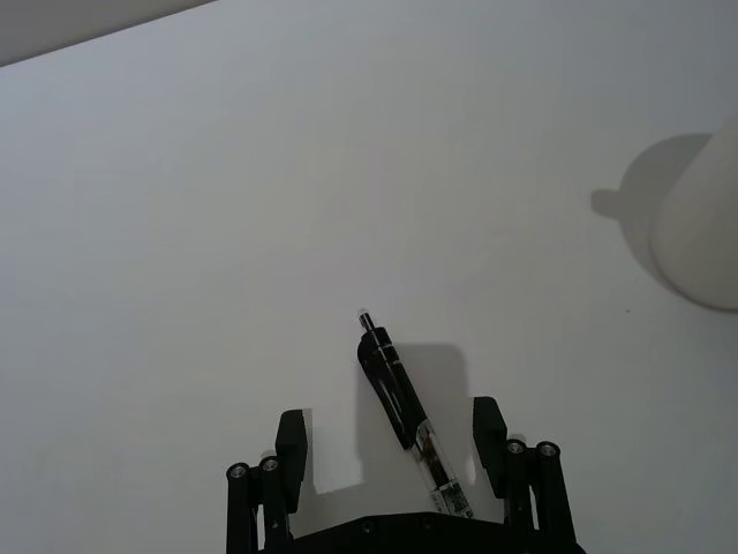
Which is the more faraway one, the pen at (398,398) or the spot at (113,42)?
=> The spot at (113,42) is further.
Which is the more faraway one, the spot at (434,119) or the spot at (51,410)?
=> The spot at (434,119) is further.
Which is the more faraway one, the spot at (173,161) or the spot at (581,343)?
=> The spot at (173,161) is further.
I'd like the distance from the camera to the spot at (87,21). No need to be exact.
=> 256 mm or so.
